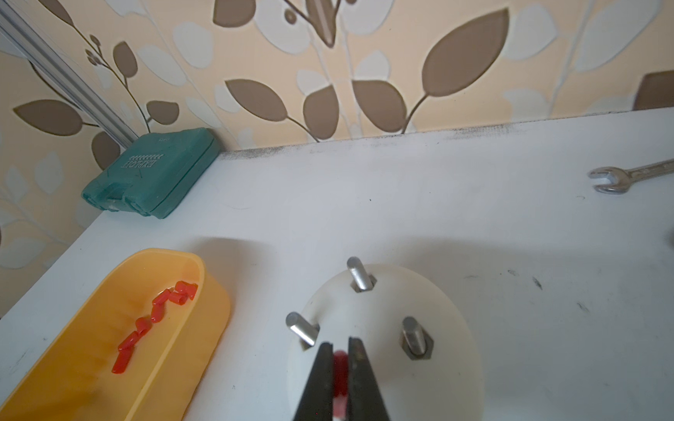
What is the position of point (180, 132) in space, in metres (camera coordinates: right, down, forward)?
(-0.336, -0.156, 0.556)

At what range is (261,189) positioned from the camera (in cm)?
44.3

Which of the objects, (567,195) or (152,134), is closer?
(567,195)

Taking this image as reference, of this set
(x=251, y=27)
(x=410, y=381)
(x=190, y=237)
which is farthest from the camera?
(x=190, y=237)

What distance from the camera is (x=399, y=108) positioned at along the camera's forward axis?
400 mm

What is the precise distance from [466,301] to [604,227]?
0.139 meters

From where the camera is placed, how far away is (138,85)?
0.524 meters

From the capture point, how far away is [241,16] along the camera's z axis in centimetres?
36.8

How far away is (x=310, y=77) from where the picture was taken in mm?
406

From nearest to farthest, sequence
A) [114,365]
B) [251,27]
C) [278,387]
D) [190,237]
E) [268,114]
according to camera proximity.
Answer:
1. [278,387]
2. [114,365]
3. [251,27]
4. [190,237]
5. [268,114]

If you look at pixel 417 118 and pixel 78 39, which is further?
pixel 78 39

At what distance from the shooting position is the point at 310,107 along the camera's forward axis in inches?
17.46

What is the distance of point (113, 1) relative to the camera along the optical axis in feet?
1.335

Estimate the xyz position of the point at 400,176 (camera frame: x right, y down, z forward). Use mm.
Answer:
(88, -44, 356)

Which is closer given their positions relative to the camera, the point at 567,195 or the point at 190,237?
the point at 567,195

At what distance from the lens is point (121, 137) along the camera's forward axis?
643mm

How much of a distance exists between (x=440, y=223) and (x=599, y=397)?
0.549 ft

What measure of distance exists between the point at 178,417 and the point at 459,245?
31.3 centimetres

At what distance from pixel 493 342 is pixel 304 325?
6.55 inches

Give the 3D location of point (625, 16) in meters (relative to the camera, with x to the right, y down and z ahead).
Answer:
(0.295, -0.185, 0.264)

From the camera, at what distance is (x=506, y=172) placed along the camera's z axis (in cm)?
30.4

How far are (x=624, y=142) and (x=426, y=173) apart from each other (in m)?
0.202

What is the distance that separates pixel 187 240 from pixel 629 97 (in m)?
0.627
